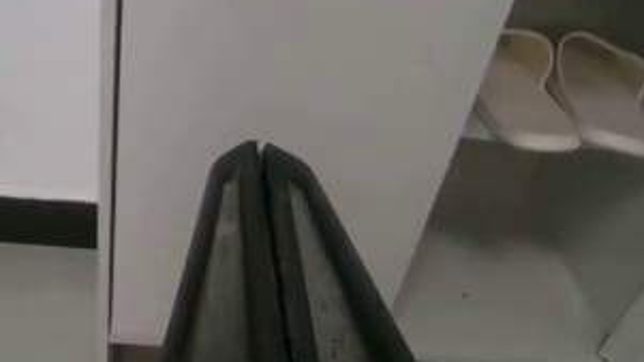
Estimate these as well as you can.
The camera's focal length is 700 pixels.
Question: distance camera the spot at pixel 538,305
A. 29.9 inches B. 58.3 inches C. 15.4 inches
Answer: A. 29.9 inches

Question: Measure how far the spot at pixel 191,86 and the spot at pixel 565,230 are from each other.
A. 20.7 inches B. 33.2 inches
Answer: A. 20.7 inches

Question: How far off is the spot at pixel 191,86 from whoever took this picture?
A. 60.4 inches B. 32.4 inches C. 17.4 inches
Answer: C. 17.4 inches

